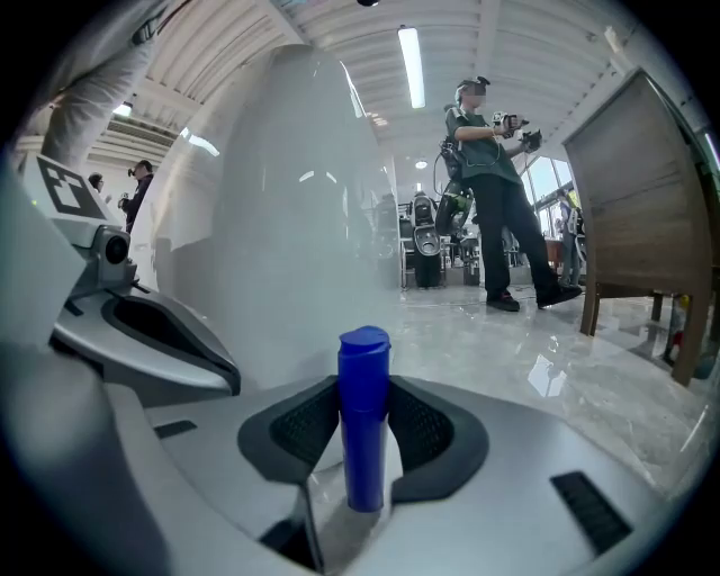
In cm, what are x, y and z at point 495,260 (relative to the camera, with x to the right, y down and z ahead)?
(80.3, -18.2, 88.5)

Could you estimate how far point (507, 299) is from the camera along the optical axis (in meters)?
0.843

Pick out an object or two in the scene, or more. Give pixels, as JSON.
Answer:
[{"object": "slim blue plastic bottle", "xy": [366, 371]}]

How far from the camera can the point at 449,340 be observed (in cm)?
54.3

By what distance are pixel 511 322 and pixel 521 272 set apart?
112.21 inches

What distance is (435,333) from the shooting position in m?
0.615

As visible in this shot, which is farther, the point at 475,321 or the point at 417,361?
the point at 475,321

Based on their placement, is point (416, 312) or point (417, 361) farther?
point (416, 312)

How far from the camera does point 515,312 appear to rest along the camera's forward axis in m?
0.773

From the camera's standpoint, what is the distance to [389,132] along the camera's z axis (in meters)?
2.488

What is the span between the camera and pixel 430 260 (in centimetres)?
225.7

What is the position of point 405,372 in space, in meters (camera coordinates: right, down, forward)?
(0.098, 0.199, 0.378)

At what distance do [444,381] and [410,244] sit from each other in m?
2.680

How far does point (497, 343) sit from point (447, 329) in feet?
0.711

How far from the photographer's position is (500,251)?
865 mm

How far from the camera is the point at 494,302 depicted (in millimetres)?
936

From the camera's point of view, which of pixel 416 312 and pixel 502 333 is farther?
pixel 416 312

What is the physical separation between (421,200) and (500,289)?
186.5 centimetres
